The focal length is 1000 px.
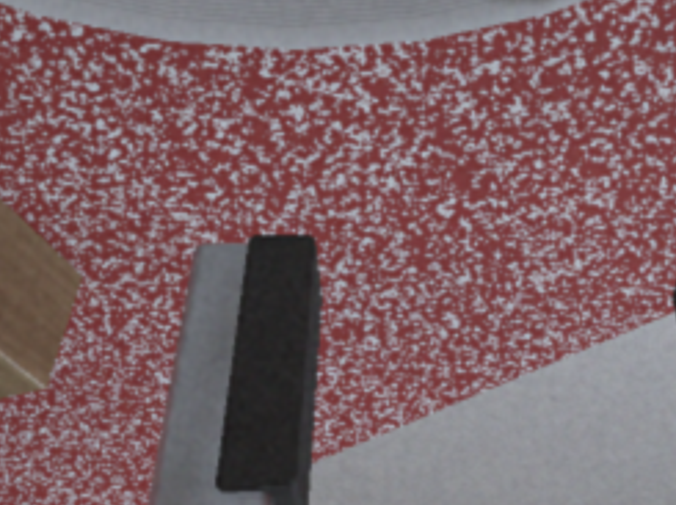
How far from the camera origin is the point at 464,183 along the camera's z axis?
0.163 meters

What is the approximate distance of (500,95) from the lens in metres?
0.147

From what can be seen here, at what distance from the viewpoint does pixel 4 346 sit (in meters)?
0.168

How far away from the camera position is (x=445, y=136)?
6.08 inches

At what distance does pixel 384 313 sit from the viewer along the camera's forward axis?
0.633ft

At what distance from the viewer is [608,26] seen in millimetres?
135

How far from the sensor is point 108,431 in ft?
0.777

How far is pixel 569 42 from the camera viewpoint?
0.138 m
